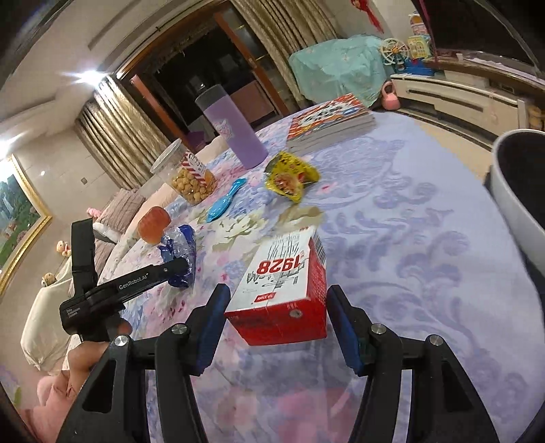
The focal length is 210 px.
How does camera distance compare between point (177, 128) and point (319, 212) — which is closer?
point (319, 212)

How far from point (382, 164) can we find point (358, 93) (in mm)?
1596

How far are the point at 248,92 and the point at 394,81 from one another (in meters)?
2.604

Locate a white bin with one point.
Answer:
(521,191)

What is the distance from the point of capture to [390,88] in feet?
4.059

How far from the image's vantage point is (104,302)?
0.135m

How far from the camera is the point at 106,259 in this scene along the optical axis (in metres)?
1.467

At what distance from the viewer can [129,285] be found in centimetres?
15.6

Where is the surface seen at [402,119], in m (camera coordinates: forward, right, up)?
(0.260, 0.205, 0.187)

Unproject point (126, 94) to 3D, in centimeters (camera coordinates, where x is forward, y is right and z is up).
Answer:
(166.3, -189.9, 176.1)

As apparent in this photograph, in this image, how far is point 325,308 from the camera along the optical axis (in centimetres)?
10.6

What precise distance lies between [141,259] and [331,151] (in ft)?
1.587

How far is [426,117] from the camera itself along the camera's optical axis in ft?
3.428

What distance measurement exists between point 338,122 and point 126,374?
1.211ft

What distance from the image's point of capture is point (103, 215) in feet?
5.534

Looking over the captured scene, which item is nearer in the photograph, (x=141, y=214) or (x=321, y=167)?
(x=321, y=167)

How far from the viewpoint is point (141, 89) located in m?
1.799

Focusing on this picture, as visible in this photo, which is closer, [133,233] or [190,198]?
[190,198]
